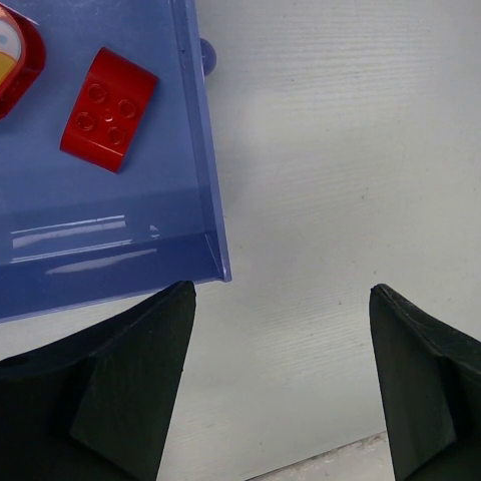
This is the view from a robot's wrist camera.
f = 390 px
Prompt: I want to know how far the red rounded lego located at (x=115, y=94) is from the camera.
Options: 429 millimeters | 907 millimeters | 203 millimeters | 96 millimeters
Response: 203 millimeters

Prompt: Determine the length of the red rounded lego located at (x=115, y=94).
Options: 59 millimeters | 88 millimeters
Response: 59 millimeters

